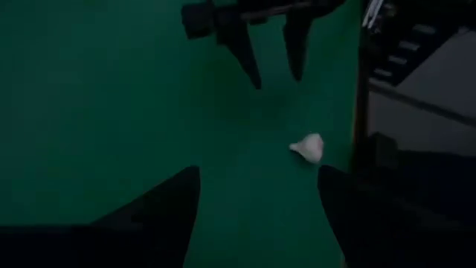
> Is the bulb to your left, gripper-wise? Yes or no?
No.
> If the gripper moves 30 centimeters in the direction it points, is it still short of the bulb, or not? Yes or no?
No.
